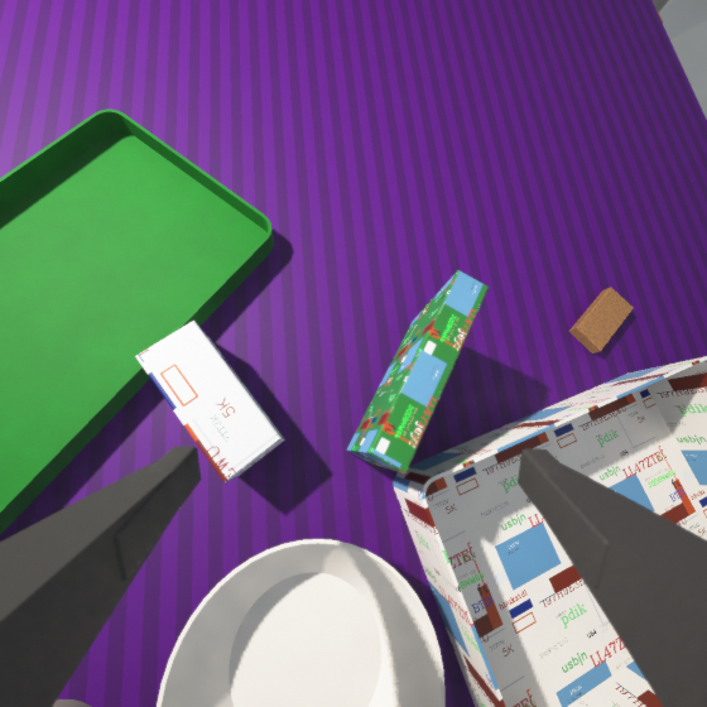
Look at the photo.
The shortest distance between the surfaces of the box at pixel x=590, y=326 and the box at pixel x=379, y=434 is 11.0 centimeters.
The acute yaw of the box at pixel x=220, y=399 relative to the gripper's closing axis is 51 deg.
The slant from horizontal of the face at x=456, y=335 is 0 deg.
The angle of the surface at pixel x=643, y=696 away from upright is 0 deg.
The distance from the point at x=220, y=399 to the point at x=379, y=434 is 8.8 centimeters.
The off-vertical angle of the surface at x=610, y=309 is 90 deg.
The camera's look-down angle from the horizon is 73 deg.
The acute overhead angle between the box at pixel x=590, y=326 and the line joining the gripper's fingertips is 45 deg.
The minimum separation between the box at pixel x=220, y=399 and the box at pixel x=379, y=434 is 3.9 centimeters.
